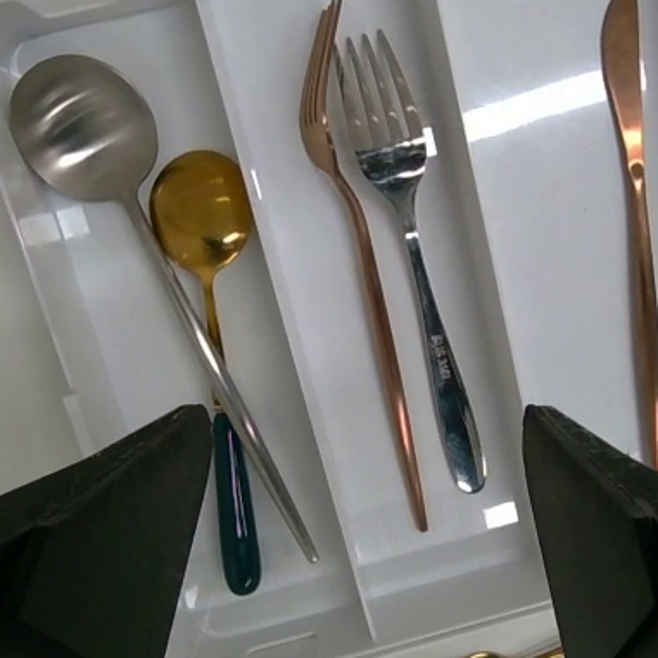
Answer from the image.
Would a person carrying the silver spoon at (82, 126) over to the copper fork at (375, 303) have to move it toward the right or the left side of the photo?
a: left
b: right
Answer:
b: right
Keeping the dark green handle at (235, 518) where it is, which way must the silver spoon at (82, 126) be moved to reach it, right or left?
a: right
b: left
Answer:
a: right
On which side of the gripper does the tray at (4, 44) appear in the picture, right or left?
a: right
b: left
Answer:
b: left
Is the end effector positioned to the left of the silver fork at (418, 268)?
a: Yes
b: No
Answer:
a: Yes
